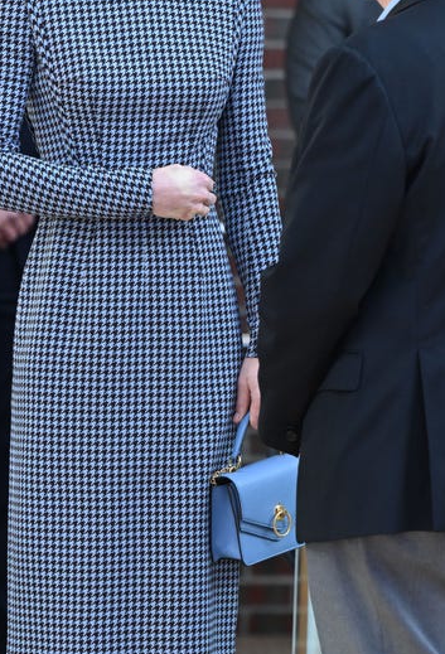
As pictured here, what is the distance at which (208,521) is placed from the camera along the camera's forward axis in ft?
20.3

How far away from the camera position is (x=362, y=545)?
5476mm

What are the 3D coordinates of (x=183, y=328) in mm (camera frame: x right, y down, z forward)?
(-54, 2, 6157)

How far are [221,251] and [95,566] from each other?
511mm

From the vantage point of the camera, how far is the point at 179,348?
20.2ft

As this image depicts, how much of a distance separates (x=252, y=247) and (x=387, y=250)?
1149 mm

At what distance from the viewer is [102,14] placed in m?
6.12

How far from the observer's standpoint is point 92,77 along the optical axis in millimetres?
6093

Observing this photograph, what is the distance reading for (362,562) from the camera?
549 cm

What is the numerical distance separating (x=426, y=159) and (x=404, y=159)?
1.4 inches

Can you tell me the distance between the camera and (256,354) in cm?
622

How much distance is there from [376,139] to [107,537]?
111 cm

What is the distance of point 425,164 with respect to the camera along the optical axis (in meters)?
5.24

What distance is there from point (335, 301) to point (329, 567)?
441 millimetres

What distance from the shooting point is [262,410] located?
18.3 feet

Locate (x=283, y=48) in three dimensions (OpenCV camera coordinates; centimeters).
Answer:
(16, -75, 1200)

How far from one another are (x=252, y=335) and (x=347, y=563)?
37.9 inches

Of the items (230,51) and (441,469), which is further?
(230,51)

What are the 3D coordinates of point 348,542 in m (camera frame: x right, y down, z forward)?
(0.16, 0.27, 5.50)

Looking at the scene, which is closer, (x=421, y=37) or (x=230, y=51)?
(x=421, y=37)
